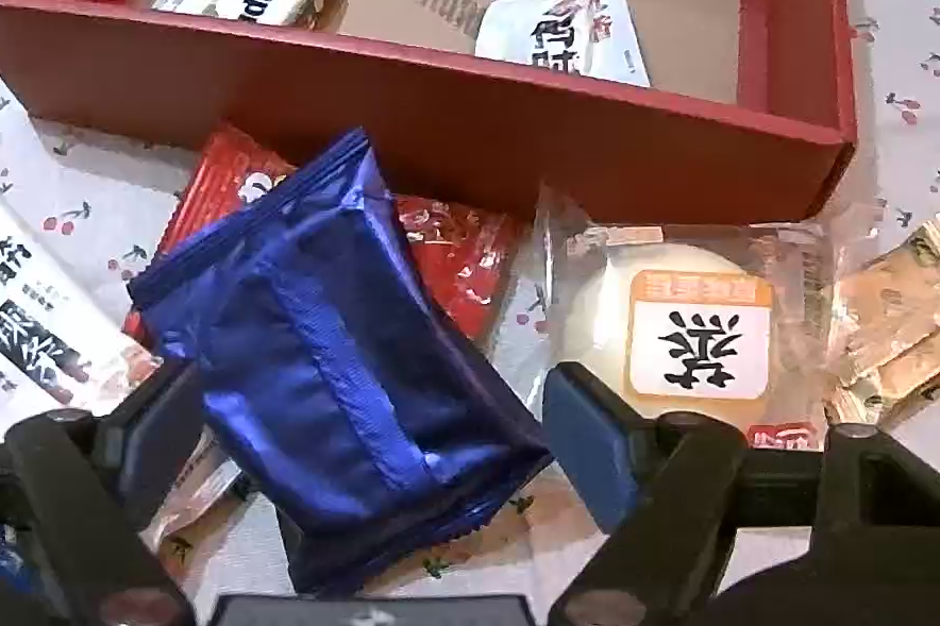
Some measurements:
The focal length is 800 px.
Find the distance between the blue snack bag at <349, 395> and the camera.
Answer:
187 mm or so.
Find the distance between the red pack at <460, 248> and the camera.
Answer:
233 mm or so.
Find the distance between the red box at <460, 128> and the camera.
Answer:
213 mm or so.
